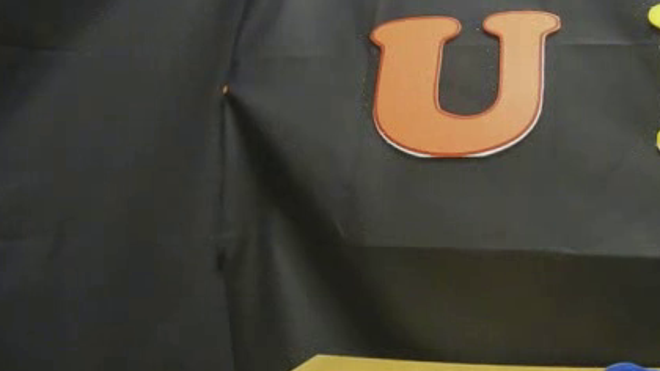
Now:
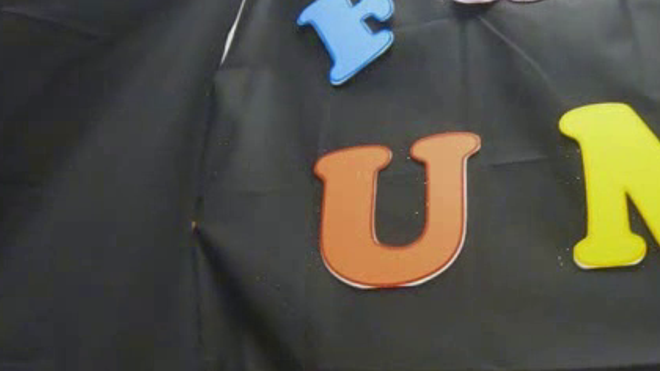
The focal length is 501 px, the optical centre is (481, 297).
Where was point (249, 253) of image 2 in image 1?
[288, 122]
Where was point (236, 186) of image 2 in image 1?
[278, 52]
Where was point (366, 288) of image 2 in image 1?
[425, 157]
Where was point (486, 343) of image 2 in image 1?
[559, 227]
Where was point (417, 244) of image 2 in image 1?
[486, 114]
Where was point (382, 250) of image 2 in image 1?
[446, 118]
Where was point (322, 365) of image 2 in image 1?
[366, 245]
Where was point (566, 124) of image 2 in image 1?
[655, 15]
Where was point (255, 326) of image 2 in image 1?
[288, 202]
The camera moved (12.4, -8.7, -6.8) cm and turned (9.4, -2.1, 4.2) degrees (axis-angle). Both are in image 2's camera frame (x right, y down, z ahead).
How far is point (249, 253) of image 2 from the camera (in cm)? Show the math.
In image 1: (288, 122)
Lens distortion: too large to triangulate
Depth ≈ 86.8 cm
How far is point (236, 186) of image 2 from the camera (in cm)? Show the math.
In image 1: (278, 52)
Lens distortion: too large to triangulate
Depth ≈ 88.4 cm
